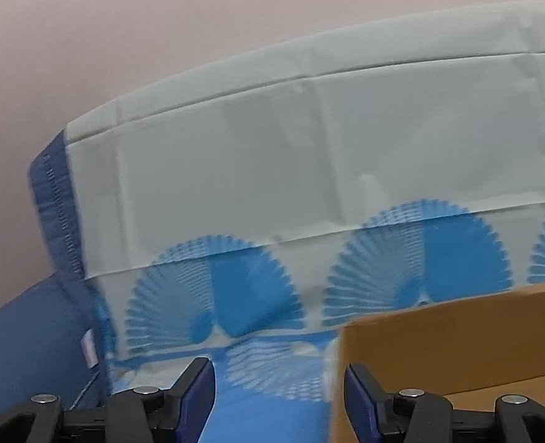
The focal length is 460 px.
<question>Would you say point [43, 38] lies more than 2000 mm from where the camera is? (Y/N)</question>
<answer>N</answer>
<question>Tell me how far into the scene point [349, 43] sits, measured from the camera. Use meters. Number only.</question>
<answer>0.623</answer>
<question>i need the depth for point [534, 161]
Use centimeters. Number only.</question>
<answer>58.3</answer>
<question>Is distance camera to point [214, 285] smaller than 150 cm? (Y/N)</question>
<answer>Y</answer>
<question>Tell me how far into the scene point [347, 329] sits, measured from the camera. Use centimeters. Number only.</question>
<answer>40.8</answer>
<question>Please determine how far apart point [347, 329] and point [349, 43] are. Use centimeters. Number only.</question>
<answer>41.5</answer>
